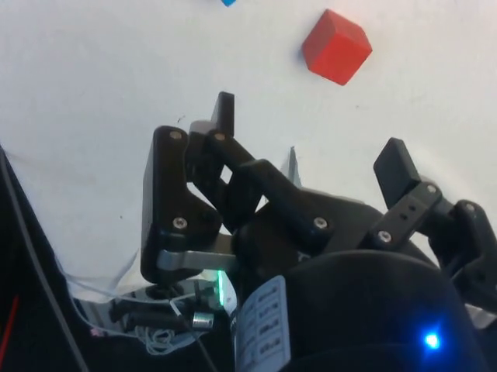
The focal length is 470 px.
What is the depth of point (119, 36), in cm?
51.8
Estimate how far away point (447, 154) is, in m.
0.68
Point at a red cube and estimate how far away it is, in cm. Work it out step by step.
Location: (337, 46)
Opposite edges: (319, 74), (353, 23)
Size in pixels = √((353 - 319)² + (74 - 23)²) = 61 px
Actual size ≈ 6.6 cm
Distance from the camera = focal length × actual size / size in pixels = 470 × 6.6 / 61 = 50.9 cm
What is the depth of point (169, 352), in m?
0.99
